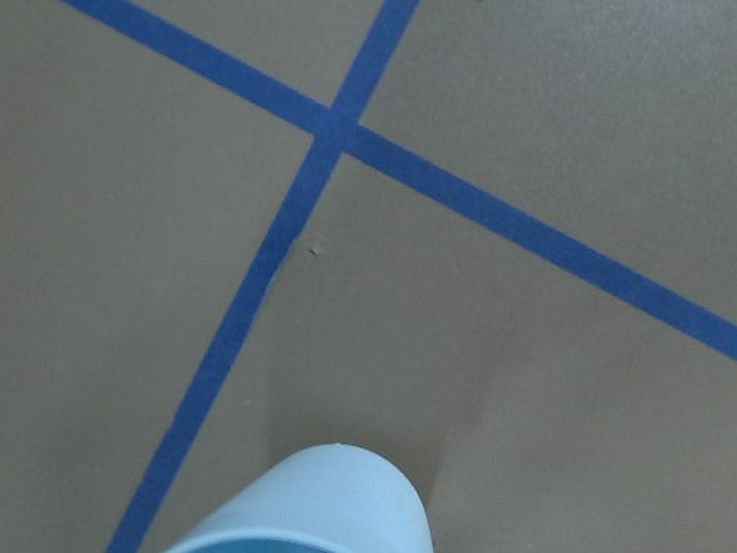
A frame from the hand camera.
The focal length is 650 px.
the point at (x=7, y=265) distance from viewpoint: 22 cm
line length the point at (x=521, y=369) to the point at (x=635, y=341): 4 cm
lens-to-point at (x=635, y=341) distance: 21 cm
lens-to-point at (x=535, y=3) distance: 21 cm
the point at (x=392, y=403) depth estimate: 22 cm
